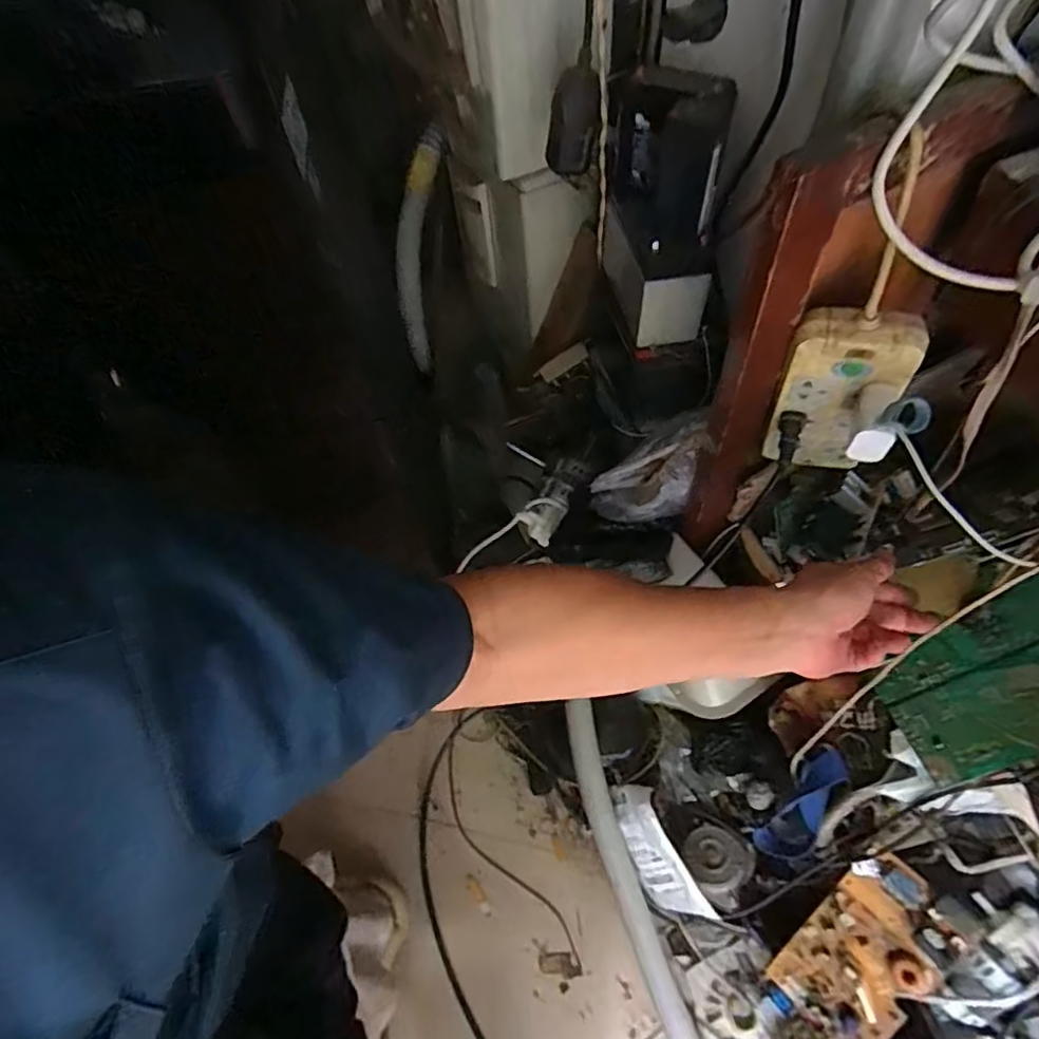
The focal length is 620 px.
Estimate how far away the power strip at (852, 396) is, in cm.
51.2
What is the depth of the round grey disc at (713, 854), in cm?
76.2
